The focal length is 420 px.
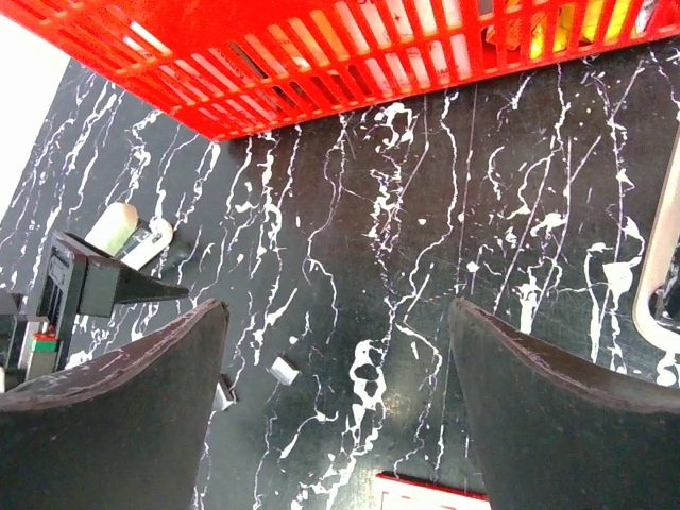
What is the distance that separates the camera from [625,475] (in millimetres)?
60

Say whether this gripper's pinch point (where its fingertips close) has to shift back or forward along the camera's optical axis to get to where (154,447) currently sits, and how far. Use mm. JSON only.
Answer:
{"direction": "back", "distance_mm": 59}

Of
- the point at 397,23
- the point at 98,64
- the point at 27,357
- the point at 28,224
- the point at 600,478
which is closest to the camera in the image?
the point at 600,478

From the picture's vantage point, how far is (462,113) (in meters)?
0.307

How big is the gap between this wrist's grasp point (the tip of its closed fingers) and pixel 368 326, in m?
0.139

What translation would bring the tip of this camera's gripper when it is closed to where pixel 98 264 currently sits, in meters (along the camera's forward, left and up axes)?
(0.012, 0.095, 0.018)

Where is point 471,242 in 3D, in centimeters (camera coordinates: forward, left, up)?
(27.3, -8.3, 1.1)

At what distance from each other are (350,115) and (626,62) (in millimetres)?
198

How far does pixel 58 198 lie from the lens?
49.9 centimetres

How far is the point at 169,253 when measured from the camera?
0.388m

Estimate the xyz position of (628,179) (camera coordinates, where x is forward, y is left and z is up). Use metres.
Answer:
(0.246, -0.170, 0.048)

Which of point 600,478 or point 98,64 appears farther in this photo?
point 98,64

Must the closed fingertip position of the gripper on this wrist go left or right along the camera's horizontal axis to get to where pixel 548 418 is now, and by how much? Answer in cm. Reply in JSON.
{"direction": "right", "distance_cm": 4.1}

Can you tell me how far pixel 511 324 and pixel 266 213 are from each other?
213 millimetres

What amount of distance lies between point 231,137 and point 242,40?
127 millimetres

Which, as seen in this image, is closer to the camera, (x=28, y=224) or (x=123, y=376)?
(x=123, y=376)

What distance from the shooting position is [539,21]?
0.254 m

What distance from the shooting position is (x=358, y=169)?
0.329 metres

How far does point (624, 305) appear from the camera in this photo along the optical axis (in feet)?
0.743

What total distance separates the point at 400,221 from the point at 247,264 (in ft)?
0.436

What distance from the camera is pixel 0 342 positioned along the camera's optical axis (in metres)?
0.159

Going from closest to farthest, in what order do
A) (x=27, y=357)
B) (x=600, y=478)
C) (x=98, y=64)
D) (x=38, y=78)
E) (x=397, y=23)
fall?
(x=600, y=478) → (x=27, y=357) → (x=397, y=23) → (x=98, y=64) → (x=38, y=78)

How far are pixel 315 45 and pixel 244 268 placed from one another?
17.7 centimetres

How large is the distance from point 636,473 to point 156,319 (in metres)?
0.374

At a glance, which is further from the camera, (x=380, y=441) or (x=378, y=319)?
(x=378, y=319)

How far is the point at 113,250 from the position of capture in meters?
0.363

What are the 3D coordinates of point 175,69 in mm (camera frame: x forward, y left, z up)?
(292, 119, 134)
